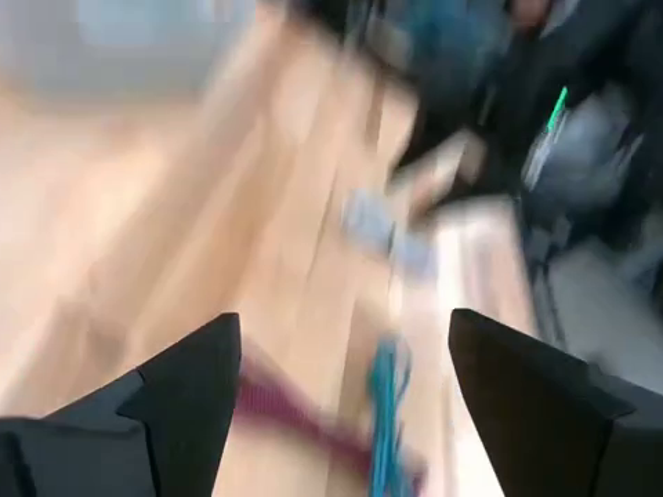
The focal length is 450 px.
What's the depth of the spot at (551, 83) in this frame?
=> 31.1 cm
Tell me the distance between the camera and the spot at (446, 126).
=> 37.6 cm
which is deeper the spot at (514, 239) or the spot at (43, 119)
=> the spot at (514, 239)
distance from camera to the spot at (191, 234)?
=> 29.1 cm
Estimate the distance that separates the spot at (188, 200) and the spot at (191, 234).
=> 2.9 cm
